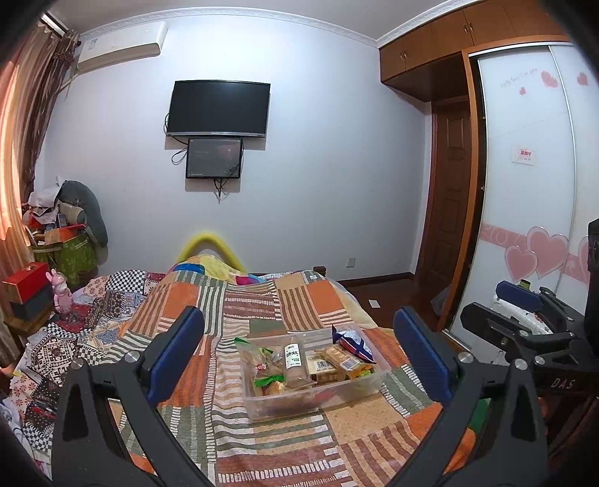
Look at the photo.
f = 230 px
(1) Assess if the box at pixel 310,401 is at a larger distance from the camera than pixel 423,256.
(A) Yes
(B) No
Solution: B
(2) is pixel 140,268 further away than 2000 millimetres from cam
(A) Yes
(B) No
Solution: B
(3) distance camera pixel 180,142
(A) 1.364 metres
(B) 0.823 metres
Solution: A
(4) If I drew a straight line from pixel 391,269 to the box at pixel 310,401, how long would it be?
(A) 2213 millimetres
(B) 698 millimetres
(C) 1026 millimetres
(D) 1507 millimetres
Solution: A
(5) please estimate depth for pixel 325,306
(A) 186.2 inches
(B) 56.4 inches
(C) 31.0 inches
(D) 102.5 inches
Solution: C
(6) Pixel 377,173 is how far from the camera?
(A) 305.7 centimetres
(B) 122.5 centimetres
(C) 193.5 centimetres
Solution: C
